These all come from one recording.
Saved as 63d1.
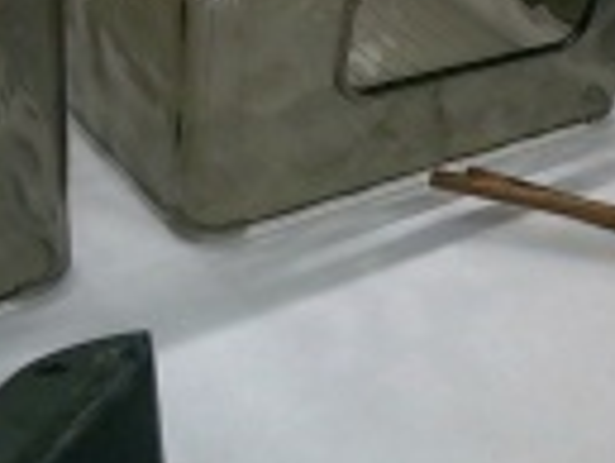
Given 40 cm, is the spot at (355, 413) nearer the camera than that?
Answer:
yes
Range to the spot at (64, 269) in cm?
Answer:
Around 22.4 cm.
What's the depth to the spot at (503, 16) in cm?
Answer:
Around 34.0 cm.
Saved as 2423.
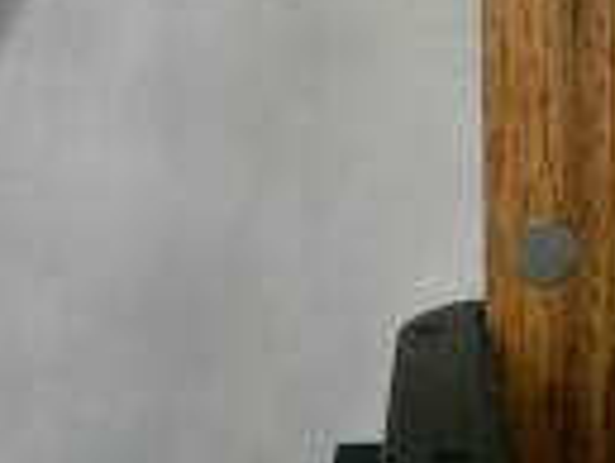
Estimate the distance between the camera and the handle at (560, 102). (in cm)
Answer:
It's 8.3 cm away.
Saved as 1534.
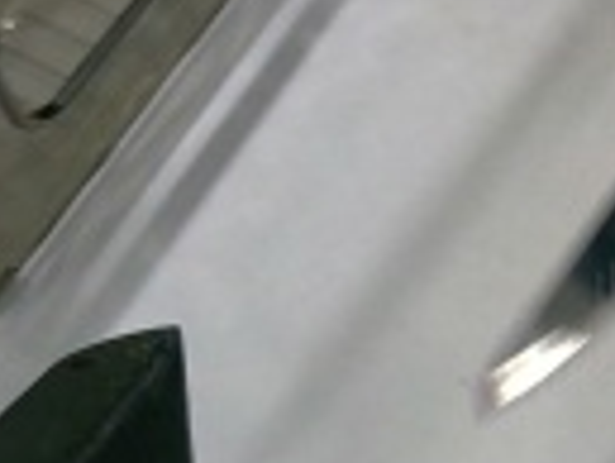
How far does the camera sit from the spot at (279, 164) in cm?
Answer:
Depth: 24.9 cm.
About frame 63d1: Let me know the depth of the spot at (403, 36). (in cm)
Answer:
I'd estimate 33.0 cm.
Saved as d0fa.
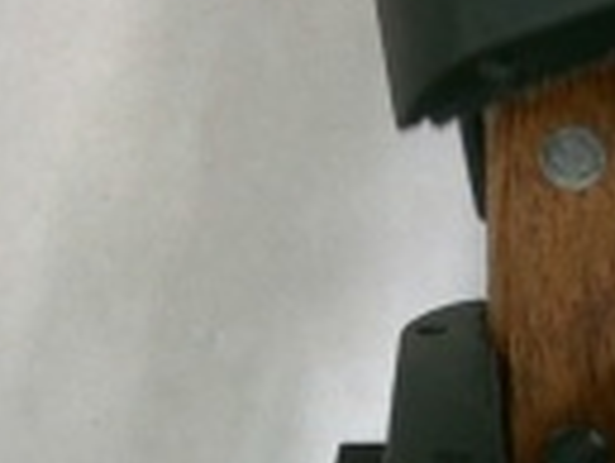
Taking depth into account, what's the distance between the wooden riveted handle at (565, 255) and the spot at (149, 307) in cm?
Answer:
Around 9.3 cm.
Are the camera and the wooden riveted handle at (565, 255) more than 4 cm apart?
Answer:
yes
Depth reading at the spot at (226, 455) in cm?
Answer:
The depth is 15.8 cm.
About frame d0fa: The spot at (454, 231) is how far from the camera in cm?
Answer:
About 16.3 cm from the camera.
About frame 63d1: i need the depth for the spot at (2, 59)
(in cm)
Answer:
Somewhere near 18.7 cm.
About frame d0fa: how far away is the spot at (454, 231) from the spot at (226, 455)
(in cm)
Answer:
Approximately 4.9 cm.
